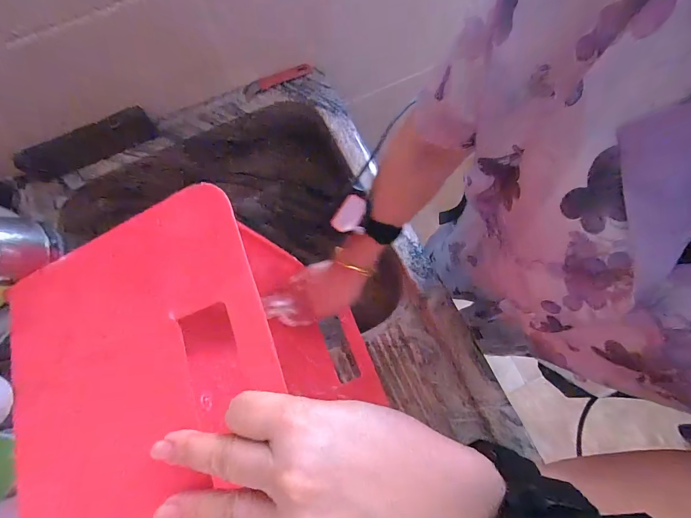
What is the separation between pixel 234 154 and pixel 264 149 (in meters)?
0.06

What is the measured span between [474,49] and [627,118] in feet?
0.39

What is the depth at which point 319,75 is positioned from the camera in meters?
0.61

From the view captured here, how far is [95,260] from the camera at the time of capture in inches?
9.00

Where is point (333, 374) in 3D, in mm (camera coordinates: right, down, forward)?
(-18, 178, 511)

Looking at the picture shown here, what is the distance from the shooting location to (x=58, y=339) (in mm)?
222

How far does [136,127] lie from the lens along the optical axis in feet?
1.82

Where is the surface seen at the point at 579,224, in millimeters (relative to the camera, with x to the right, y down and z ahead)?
(144, -21, 203)

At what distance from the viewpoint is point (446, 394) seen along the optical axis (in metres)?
0.48

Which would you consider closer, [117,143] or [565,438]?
[117,143]

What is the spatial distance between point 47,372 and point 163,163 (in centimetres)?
48.3

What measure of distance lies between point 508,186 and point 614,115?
0.287 ft

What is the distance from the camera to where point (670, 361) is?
0.20 m

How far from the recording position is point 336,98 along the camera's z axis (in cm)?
59.3

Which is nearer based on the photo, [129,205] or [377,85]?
[129,205]

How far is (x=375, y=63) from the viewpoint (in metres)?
0.70

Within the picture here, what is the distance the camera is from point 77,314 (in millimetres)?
226

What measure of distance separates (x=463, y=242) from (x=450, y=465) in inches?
15.19

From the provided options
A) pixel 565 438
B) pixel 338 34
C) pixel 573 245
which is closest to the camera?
pixel 573 245

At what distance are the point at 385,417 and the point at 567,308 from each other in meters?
0.17

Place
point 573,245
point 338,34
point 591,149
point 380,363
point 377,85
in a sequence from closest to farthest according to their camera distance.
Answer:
1. point 591,149
2. point 573,245
3. point 380,363
4. point 338,34
5. point 377,85

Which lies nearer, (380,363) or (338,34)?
(380,363)

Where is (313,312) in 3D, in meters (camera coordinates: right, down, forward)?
(-0.049, 0.083, 0.517)
